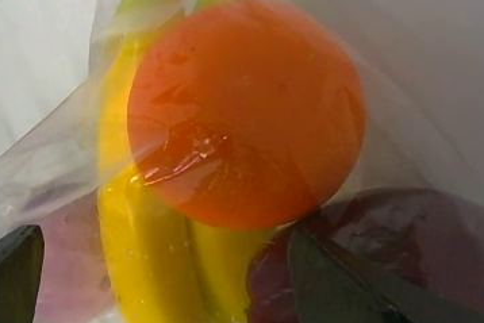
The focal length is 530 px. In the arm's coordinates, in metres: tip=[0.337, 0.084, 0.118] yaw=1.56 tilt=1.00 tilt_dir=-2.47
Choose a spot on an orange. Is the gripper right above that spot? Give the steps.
Orange: pixel (248, 111)
Where the gripper would land: (190, 228)
Offset right in the image ~ 0.017 m
Offset up in the image ~ 0.034 m
Image right, in the arm's axes = (cos(yaw), sin(yaw)) = (cos(1.56), sin(1.56)) = (0.011, 1.000)
Image up, in the arm's axes = (-sin(yaw), cos(yaw)) = (-1.000, 0.011)
Move = offset right * image right + offset up * image up = 0.017 * (0.011, 1.000) + 0.034 * (-1.000, 0.011) = (-0.034, 0.017) m
New position = tip + move = (0.337, 0.084) + (-0.034, 0.017) = (0.303, 0.101) m
Distance to move = sqrt((-0.034)**2 + 0.017**2) = 0.038 m
Lined up (within 0.02 m)? 0.038 >= 0.02, so no
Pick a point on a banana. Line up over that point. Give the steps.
Banana: pixel (145, 235)
Where the gripper would land: (190, 228)
Offset right in the image ~ -0.015 m
Offset up in the image ~ -0.004 m
Image right, in the arm's axes = (cos(yaw), sin(yaw)) = (cos(1.56), sin(1.56)) = (0.011, 1.000)
Image up, in the arm's axes = (-sin(yaw), cos(yaw)) = (-1.000, 0.011)
Move = offset right * image right + offset up * image up = -0.015 * (0.011, 1.000) + (-0.004) * (-1.000, 0.011) = (0.004, -0.015) m
New position = tip + move = (0.337, 0.084) + (0.004, -0.015) = (0.341, 0.069) m
Distance to move = sqrt(0.004**2 + (-0.015)**2) = 0.016 m
Already lined up (within 0.02 m)? 0.016 < 0.02, so yes
